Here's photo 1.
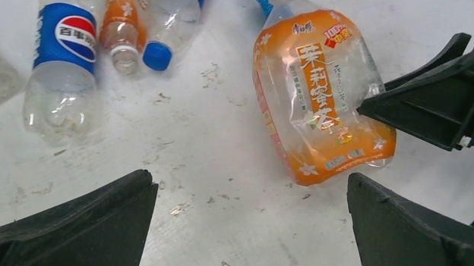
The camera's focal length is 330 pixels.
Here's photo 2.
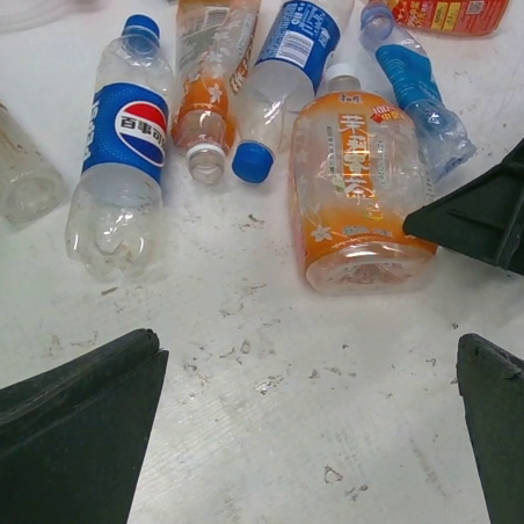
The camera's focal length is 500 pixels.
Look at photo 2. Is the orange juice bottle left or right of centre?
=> right
